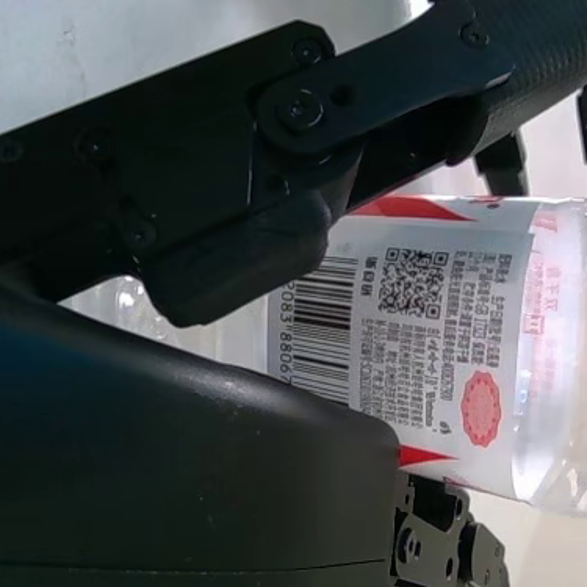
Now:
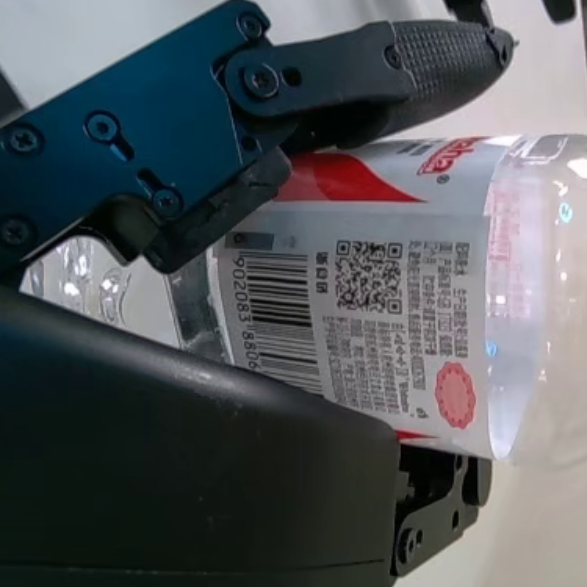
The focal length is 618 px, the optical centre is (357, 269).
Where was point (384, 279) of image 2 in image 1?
moved
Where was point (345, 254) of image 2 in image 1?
moved
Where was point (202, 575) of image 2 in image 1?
on the gripper
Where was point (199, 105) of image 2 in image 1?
moved
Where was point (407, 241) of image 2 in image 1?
moved
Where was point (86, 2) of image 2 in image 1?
out of view
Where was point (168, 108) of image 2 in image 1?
moved
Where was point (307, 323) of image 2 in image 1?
moved
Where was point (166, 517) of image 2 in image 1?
on the gripper
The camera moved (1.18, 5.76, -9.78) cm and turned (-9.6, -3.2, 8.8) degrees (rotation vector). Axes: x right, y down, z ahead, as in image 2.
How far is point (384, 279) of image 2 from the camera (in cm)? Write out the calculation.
Same point in image 1: it moved, so can't triangulate
Estimated depth: about 9.1 cm
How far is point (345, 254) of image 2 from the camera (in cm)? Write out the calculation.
Same point in image 1: it moved, so can't triangulate
Estimated depth: about 9.4 cm
